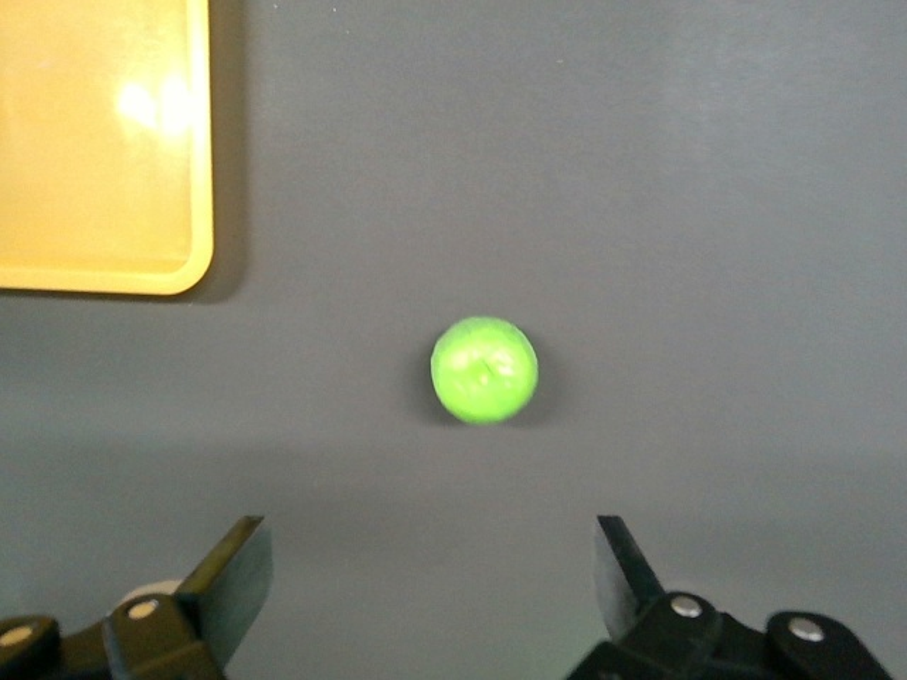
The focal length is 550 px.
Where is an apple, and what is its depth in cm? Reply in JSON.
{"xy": [485, 370], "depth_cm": 35.3}
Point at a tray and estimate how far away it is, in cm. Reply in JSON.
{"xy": [99, 140], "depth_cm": 40.5}
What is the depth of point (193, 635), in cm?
9.9
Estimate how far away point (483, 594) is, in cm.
44.7
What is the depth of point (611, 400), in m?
0.421
